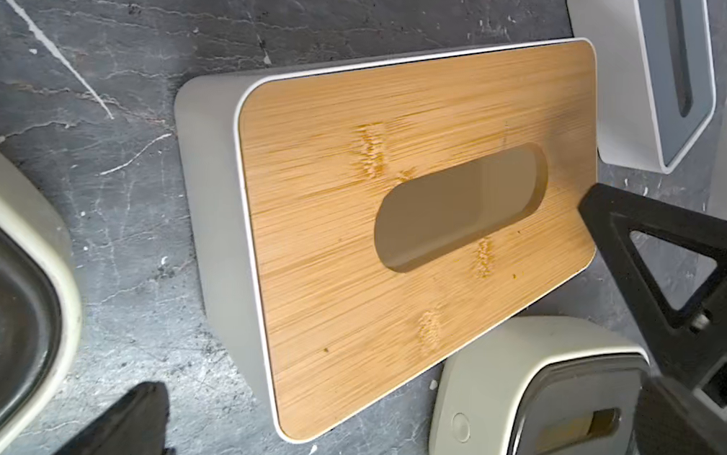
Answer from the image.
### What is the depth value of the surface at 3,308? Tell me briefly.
16.0 centimeters or so.

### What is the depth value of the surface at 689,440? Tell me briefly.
8.1 centimeters or so.

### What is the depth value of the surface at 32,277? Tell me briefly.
16.1 centimeters or so.

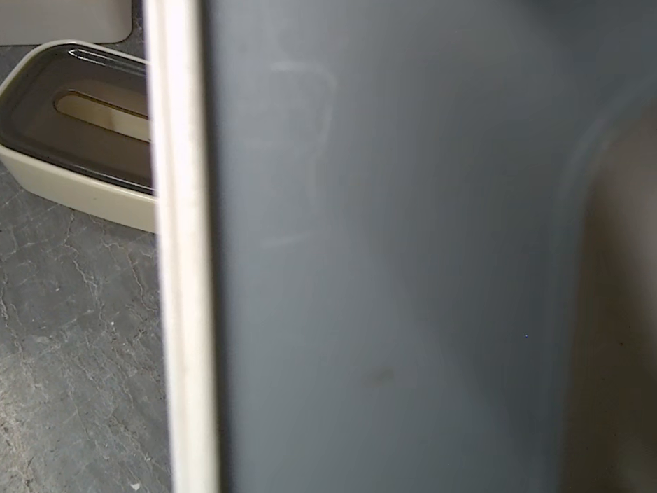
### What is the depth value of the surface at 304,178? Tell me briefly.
5.0 centimeters or so.

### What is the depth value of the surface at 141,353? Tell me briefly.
39.4 centimeters or so.

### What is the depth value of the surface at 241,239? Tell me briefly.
5.1 centimeters or so.

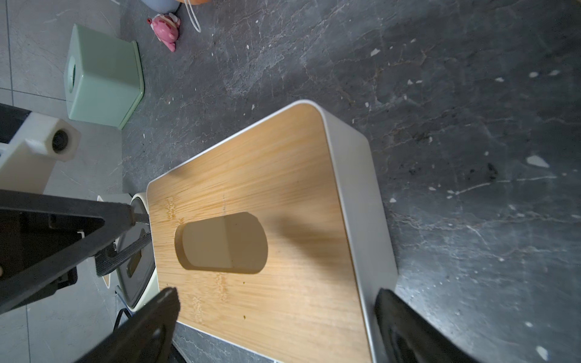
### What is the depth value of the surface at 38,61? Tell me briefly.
45.5 centimeters or so.

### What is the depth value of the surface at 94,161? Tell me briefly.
54.9 centimeters or so.

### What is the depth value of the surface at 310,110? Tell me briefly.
9.4 centimeters or so.

